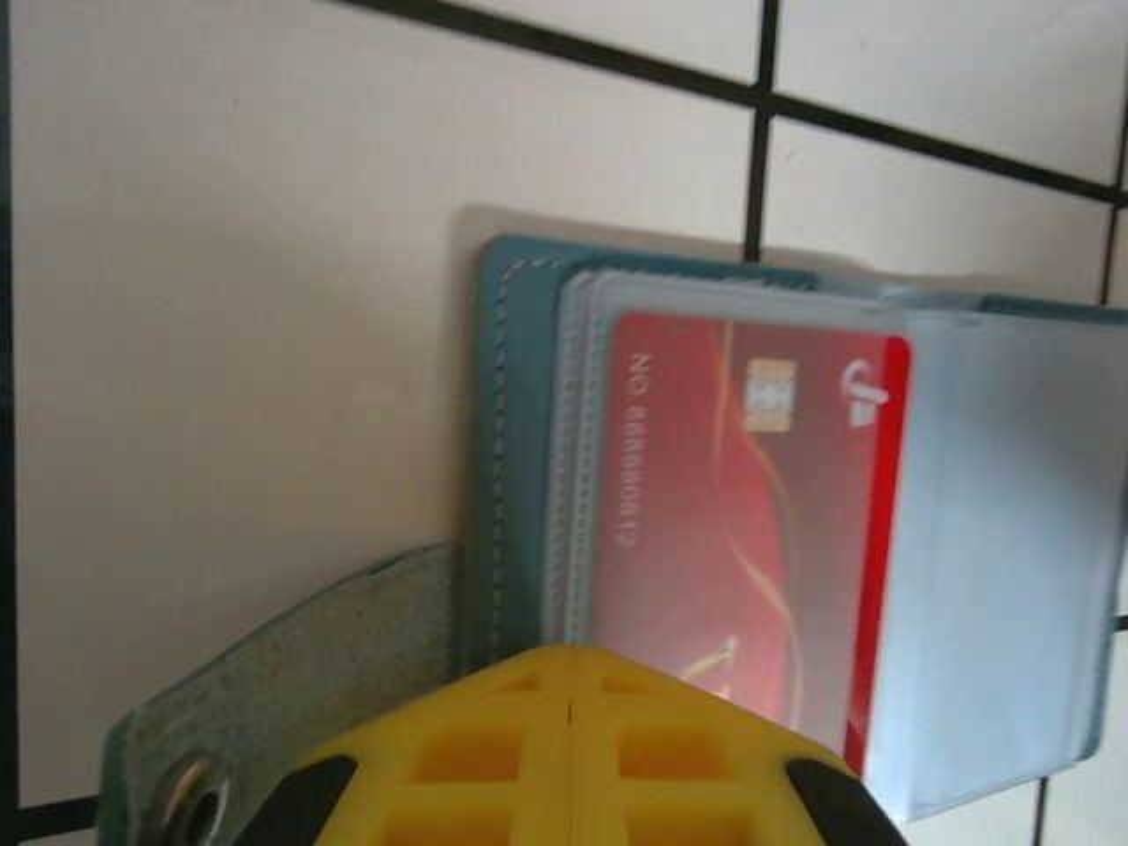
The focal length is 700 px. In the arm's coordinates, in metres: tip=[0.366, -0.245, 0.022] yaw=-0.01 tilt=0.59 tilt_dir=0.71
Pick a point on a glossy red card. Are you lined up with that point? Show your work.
Glossy red card: pixel (741, 529)
Going straight down, the gripper lands at: (535, 650)
Error right in the picture ≈ 0.031 m
Error up in the picture ≈ 0.017 m
Picture right, in the arm's axes = (cos(yaw), sin(yaw)) = (cos(-0.01), sin(-0.01)) = (1.000, -0.010)
Picture up, in the arm's axes = (-sin(yaw), cos(yaw)) = (0.010, 1.000)
Move = error right * picture right + error up * picture up = 0.031 * (1.000, -0.010) + 0.017 * (0.010, 1.000) = (0.031, 0.017) m
New position = tip + move = (0.366, -0.245) + (0.031, 0.017) = (0.397, -0.228) m
Distance to move = sqrt(0.031^2 + 0.017^2) = 0.035 m
Lined up (within 0.02 m)? 0.035 >= 0.02, so no
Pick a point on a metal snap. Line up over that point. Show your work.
Metal snap: pixel (177, 797)
Going straight down, the gripper lands at: (535, 650)
Error right in the picture ≈ -0.047 m
Error up in the picture ≈ -0.005 m
Picture right, in the arm's axes = (cos(yaw), sin(yaw)) = (cos(-0.01), sin(-0.01)) = (1.000, -0.010)
Picture up, in the arm's axes = (-sin(yaw), cos(yaw)) = (0.010, 1.000)
Move = error right * picture right + error up * picture up = -0.047 * (1.000, -0.010) + (-0.005) * (0.010, 1.000) = (-0.047, -0.005) m
New position = tip + move = (0.366, -0.245) + (-0.047, -0.005) = (0.319, -0.250) m
Distance to move = sqrt((-0.047)^2 + (-0.005)^2) = 0.047 m
Lined up before moving (within 0.02 m)? 0.047 >= 0.02, so no
